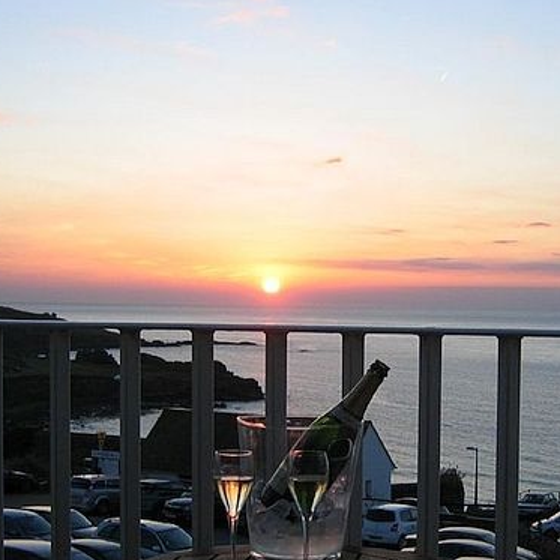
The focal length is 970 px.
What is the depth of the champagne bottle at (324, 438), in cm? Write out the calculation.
Edge pixels: (379, 360), (272, 506)
Actual span ≈ 34.6 cm
Span in pixels = sqrt((379 - 272)^2 + (506 - 360)^2) = 181 px
Distance from the camera = focal length * actual span / span in pixels = 970 * 34.6 / 181 = 185.4 cm
